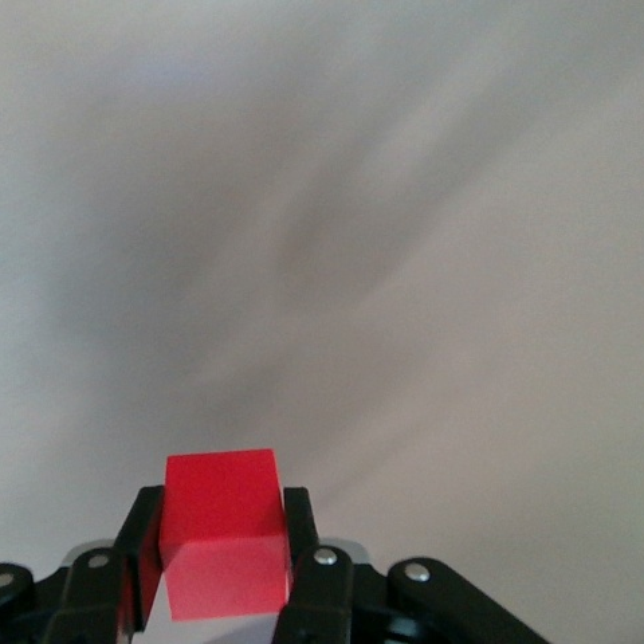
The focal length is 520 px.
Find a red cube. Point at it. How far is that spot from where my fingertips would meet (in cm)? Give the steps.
Where the fingertips would meet: at (224, 513), depth ≈ 16.4 cm
Red cube: at (223, 533), depth ≈ 14.0 cm
Ahead = object depth - fingertip depth = 14.0 - 16.4 = -2.4 cm
Right of the fingertips ≈ 0.1 cm
Down from the fingertips ≈ -0.3 cm
Total distance = √(ahead² + right² + down²) = √((-2.4)² + 0.1² + (-0.3)²) = 2.4 cm
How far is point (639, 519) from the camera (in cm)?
34.1
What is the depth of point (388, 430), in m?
0.282
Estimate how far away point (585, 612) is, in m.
0.403
